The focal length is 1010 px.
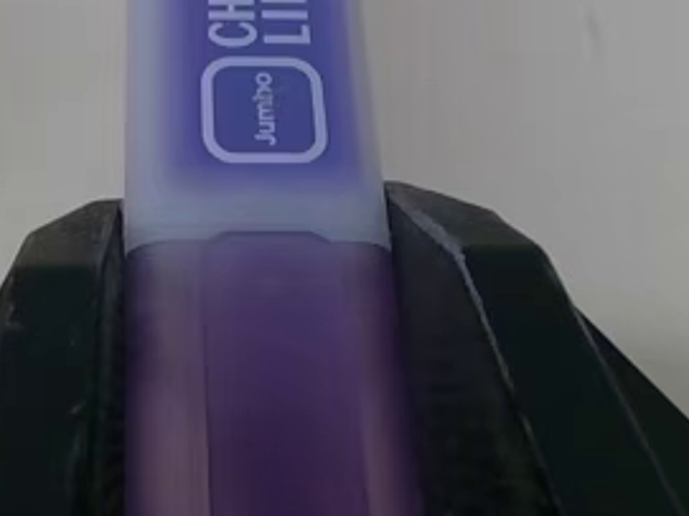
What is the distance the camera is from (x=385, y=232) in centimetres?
9.3

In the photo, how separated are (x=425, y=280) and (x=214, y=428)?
0.021m

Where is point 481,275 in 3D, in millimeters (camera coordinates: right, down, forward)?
(10, 1, 78)

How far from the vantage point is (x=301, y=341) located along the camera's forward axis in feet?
0.280

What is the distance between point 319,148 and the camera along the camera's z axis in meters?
0.093

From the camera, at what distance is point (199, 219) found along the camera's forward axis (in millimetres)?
88

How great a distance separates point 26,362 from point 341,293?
3.0 centimetres

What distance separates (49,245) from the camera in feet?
0.269

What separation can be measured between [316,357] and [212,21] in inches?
1.38

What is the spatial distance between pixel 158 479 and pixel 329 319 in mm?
19

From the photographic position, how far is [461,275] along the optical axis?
0.256 ft

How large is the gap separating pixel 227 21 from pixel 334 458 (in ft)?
0.141

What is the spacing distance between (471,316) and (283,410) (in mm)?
18

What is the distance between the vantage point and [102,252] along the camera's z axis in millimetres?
81

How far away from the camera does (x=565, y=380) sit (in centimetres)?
7.0

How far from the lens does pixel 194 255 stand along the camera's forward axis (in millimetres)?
86

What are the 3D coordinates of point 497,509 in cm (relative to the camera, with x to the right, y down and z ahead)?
(0.9, 1.6, 7.0)

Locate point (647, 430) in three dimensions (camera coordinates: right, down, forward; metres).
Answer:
(0.019, 0.011, 0.069)
